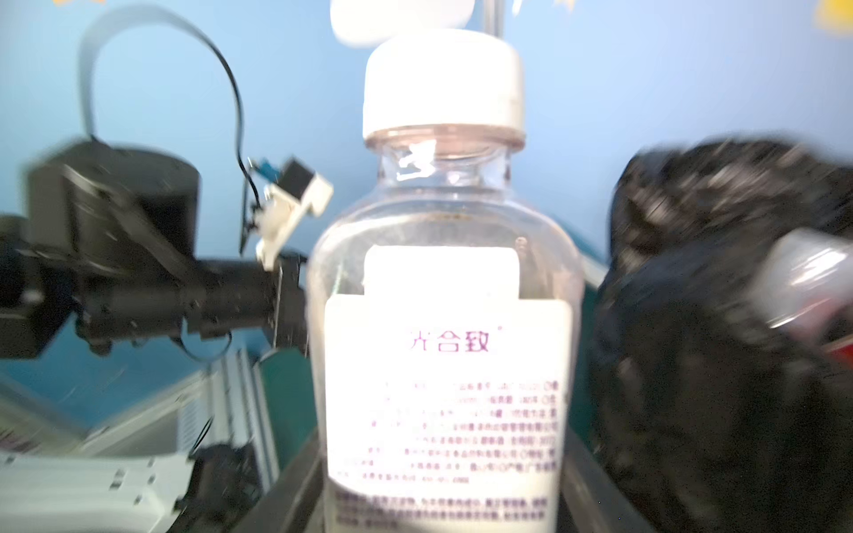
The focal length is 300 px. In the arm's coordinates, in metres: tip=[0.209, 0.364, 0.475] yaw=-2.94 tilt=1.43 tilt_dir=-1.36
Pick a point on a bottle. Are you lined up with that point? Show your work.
Bottle: pixel (443, 323)
Going straight down, the gripper lands at: (424, 419)
Error right in the picture ≈ 0.008 m
Error up in the picture ≈ -0.005 m (measured parallel to the ground, though from here the point appears above the landing spot)
Picture right, in the arm's axes = (cos(yaw), sin(yaw)) = (cos(-2.94), sin(-2.94)) = (-0.980, -0.200)
Picture up, in the arm's axes = (-sin(yaw), cos(yaw)) = (0.200, -0.980)
Move = error right × picture right + error up × picture up = 0.008 × (-0.980, -0.200) + (-0.005) × (0.200, -0.980) = (-0.009, 0.003) m
New position = tip + move = (0.209, 0.364) + (-0.009, 0.003) = (0.200, 0.367) m
Distance to move = √((-0.009)² + 0.003²) = 0.009 m
Lined up (within 0.02 m)? 0.009 < 0.02, so yes
